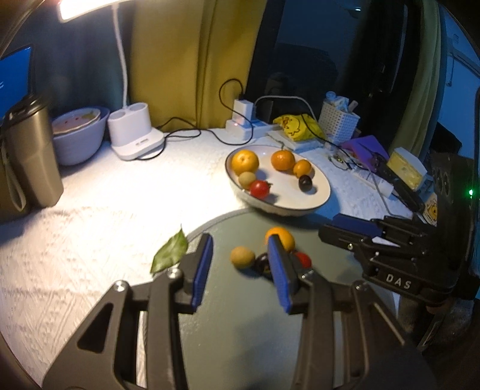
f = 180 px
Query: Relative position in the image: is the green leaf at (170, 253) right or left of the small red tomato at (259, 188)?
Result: left
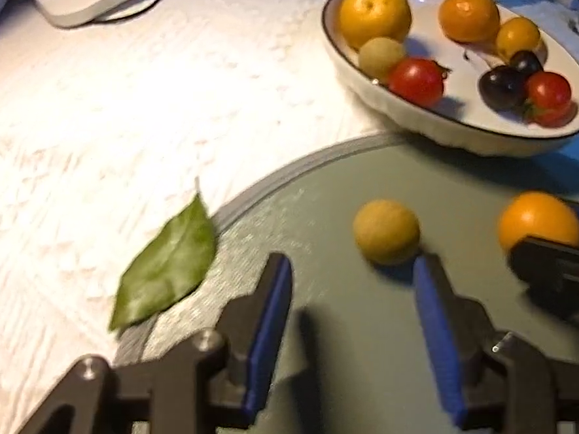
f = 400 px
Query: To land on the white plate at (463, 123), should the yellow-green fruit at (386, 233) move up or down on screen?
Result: up
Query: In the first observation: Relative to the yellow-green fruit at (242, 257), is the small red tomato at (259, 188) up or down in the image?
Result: up
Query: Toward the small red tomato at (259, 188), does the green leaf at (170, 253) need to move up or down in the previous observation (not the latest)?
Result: up
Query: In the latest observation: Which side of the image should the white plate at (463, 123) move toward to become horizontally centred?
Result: left
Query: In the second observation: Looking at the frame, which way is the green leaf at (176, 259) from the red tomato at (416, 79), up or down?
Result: down
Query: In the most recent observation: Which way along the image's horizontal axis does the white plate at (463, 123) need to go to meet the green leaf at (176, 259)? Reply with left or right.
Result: left
